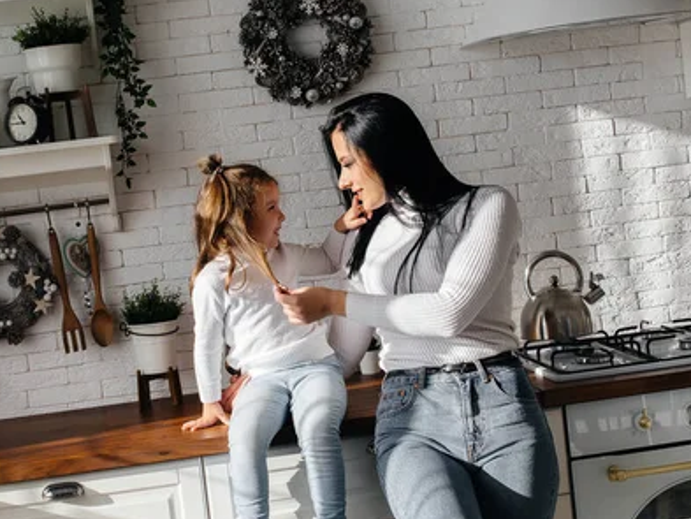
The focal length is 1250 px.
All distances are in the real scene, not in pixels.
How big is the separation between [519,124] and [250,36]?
2.87ft

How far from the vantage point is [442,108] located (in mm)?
3821

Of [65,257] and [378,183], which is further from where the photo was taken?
[65,257]

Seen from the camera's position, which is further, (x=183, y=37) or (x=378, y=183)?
(x=183, y=37)

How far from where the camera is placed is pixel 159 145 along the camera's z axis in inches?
146

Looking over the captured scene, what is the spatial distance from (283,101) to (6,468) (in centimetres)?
135

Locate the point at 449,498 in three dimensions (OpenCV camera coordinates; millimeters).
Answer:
(222, 513, 2692)

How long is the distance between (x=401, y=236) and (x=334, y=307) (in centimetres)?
25

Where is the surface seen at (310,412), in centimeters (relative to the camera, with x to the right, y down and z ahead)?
(-9, 38, 307)

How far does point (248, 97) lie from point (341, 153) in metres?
0.83

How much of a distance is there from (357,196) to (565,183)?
99 centimetres

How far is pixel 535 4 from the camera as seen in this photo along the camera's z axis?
3428 mm

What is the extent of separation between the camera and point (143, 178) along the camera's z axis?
3696 mm

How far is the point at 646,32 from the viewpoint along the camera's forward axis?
153 inches

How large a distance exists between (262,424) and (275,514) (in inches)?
11.0

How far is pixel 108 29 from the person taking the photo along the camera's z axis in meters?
3.58

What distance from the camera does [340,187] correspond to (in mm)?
3019

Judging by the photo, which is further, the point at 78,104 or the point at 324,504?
the point at 78,104

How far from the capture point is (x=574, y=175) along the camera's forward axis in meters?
3.90

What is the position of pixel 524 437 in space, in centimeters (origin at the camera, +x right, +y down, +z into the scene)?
(40, 39, 279)

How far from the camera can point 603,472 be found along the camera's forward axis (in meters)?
3.24
